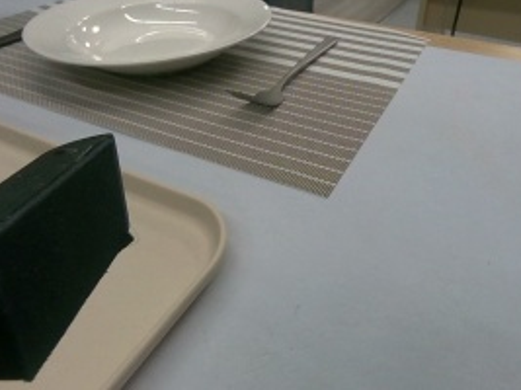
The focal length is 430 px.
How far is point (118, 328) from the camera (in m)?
0.170
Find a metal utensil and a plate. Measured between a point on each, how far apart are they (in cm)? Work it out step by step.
Metal utensil: pixel (10, 38), depth ≈ 43.3 cm
Plate: pixel (153, 30), depth ≈ 43.2 cm
Difference across the image ≈ 14.8 cm
Depth difference = 43.3 - 43.2 = 0.1 cm
Straight-line distance = √(difference across the image² + depth difference²) = √(14.8² + 0.1²) = 14.8 cm
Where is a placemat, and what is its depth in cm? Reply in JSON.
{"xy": [291, 143], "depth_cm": 28.5}
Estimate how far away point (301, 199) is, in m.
0.239
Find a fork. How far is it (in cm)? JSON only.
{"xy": [268, 98], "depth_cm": 33.2}
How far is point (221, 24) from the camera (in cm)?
42.4
